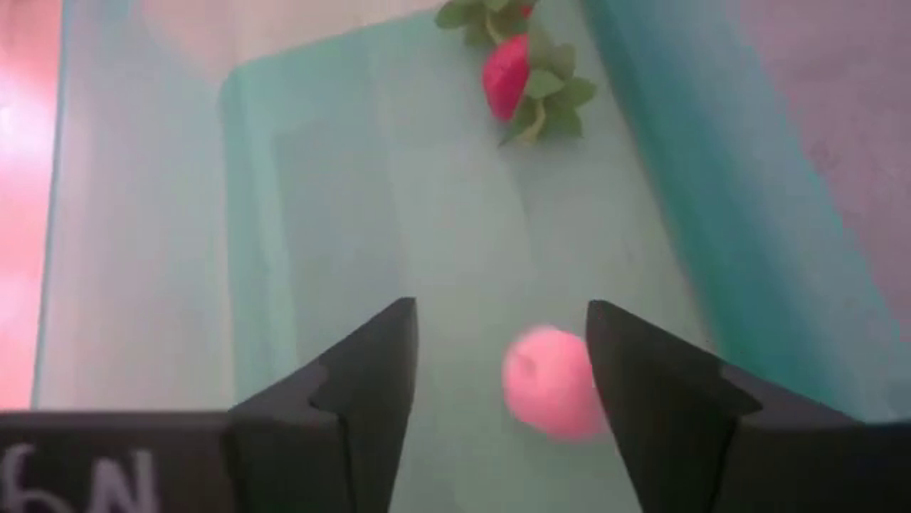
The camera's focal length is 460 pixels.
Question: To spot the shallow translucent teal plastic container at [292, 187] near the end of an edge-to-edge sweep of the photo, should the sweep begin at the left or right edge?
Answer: right

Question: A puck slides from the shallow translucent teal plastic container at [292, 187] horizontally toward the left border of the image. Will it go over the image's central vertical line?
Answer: no

